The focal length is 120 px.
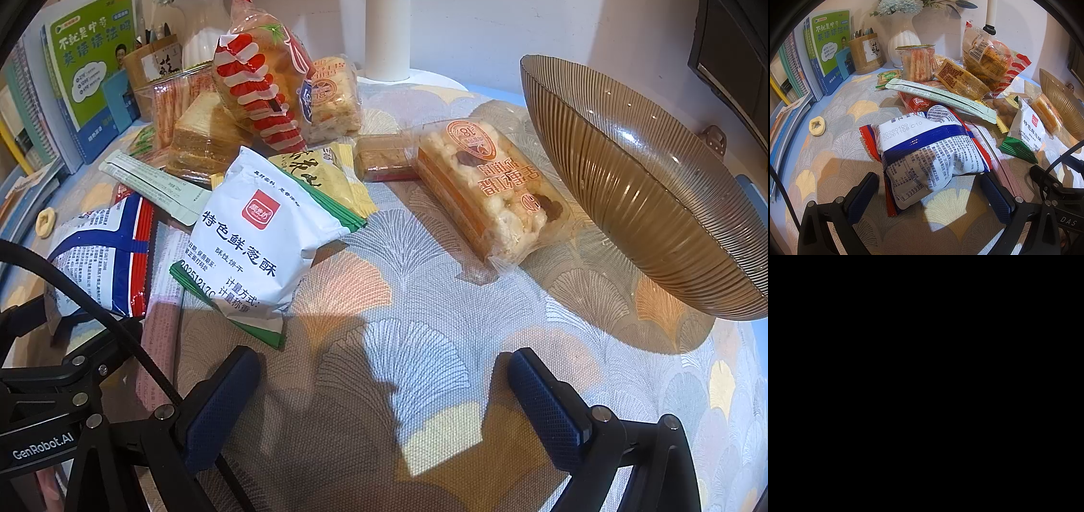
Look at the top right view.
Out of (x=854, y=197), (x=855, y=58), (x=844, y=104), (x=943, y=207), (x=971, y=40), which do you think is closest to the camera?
(x=854, y=197)

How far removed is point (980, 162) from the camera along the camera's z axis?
0.09 metres

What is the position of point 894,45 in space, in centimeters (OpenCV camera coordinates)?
(-8.8, -23.9, 23.6)

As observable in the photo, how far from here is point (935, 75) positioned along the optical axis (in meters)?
0.17

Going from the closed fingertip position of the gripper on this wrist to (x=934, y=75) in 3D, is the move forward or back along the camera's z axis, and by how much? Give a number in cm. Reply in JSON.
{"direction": "forward", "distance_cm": 4.0}

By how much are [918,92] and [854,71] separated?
0.38 meters

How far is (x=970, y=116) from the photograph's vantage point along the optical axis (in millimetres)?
132

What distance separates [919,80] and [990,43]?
12.5 cm

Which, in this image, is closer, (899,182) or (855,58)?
(899,182)

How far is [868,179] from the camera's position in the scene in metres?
0.09

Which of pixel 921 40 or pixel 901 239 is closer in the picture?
pixel 901 239

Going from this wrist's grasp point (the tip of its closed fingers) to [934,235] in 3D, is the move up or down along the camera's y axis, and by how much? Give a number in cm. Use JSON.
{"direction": "down", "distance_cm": 4.2}

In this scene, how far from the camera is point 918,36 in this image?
253 millimetres

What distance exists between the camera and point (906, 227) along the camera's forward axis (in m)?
0.08

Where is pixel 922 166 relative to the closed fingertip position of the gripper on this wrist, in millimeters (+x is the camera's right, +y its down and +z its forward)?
(-3, -16, -53)

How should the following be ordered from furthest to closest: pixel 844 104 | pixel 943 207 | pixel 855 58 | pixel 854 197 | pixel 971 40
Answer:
pixel 855 58
pixel 844 104
pixel 971 40
pixel 943 207
pixel 854 197

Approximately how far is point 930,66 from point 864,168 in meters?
0.18

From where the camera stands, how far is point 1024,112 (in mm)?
100

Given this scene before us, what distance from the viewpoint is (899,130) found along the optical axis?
0.09m

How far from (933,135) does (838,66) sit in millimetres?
401

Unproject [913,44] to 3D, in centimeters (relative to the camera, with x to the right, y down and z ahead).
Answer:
(-3.8, -25.0, 25.0)

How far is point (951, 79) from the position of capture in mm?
149

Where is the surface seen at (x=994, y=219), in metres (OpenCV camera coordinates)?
(0.059, 0.072, 0.075)

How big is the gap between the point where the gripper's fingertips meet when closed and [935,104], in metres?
0.07

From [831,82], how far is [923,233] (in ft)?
1.34

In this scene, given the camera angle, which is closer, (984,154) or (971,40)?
(984,154)
